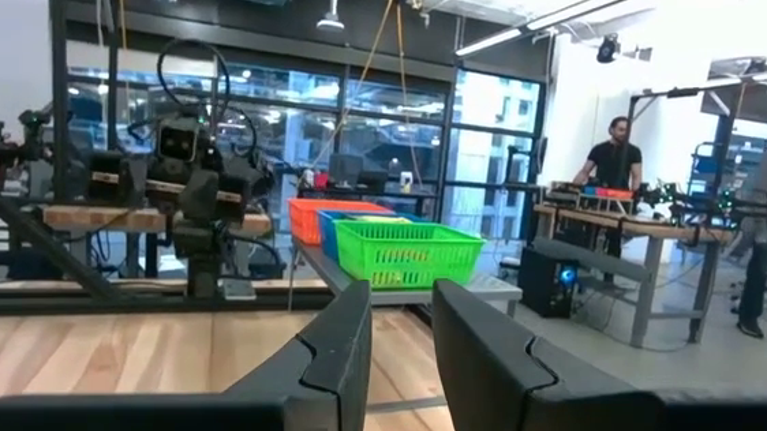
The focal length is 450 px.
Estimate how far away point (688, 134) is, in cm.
374.3
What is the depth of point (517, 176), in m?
4.810
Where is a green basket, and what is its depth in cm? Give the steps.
Position in the image: (396, 254)
Edge pixels: (339, 253), (475, 259)
Size in the image = √((475 - 339)² + (259 - 253)²) = 136 px
Actual size ≈ 15.4 cm
Depth = focal length × actual size / size in the image = 450 × 15.4 / 136 = 51.0 cm
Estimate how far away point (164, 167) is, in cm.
54.4
